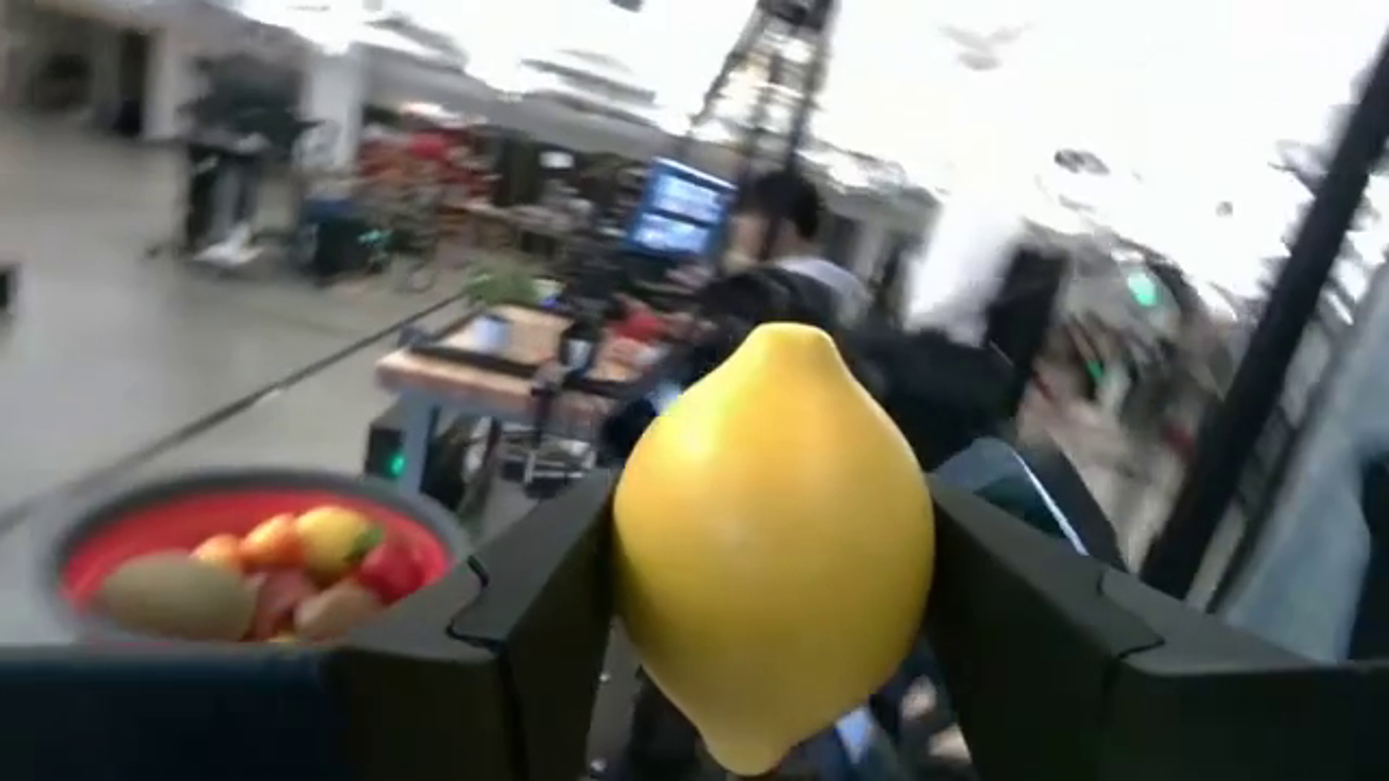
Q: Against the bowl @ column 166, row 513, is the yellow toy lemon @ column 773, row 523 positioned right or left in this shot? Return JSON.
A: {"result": "right"}
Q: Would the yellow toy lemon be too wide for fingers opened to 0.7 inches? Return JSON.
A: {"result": true}
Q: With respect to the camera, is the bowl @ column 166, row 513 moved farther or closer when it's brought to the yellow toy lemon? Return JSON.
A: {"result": "closer"}
